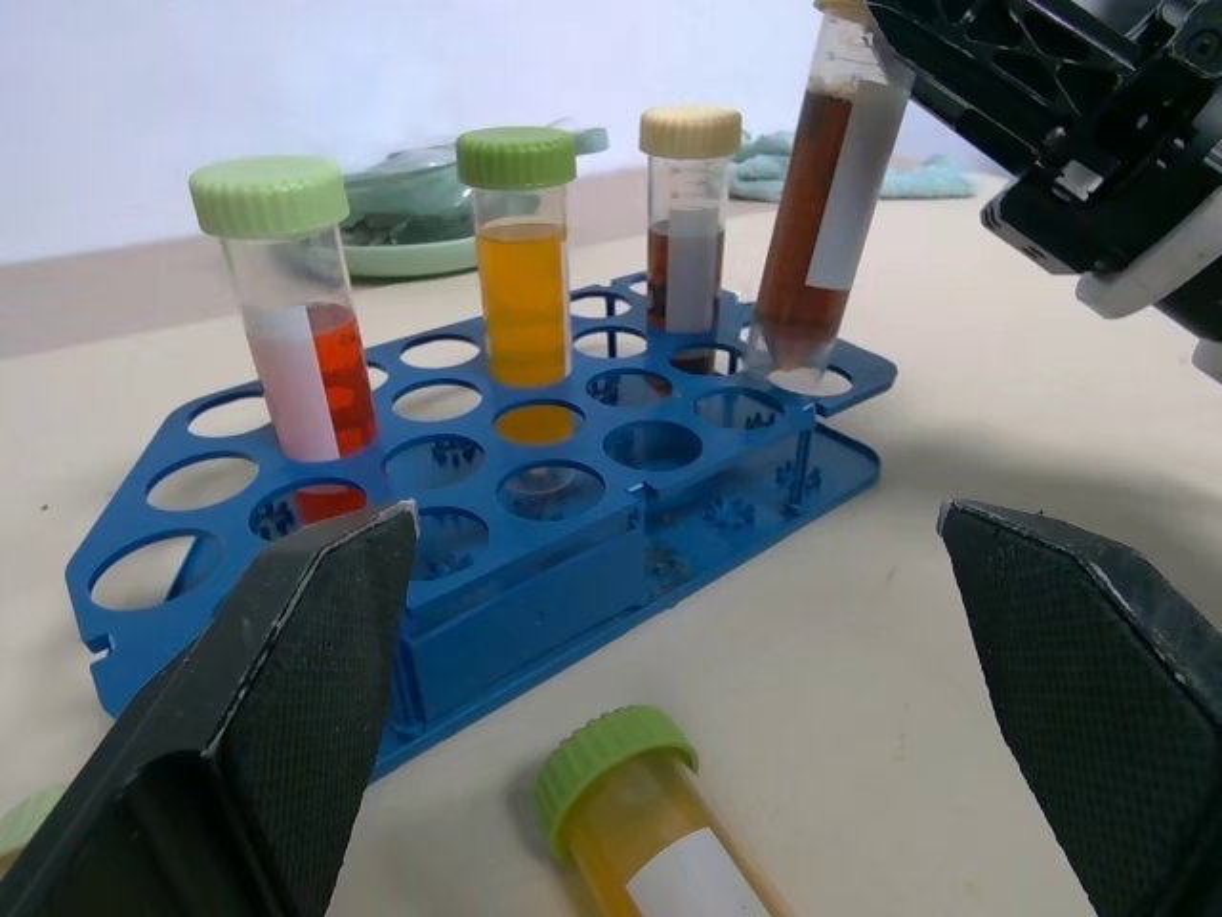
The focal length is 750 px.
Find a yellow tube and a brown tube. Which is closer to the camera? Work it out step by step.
Yellow tube: pixel (650, 831), depth: about 13.6 cm
Brown tube: pixel (820, 213), depth: about 21.1 cm
Depths: 13.6 < 21.1
Answer: yellow tube
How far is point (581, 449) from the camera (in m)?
0.212
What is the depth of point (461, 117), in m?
0.632
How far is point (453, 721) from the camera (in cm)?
17.9
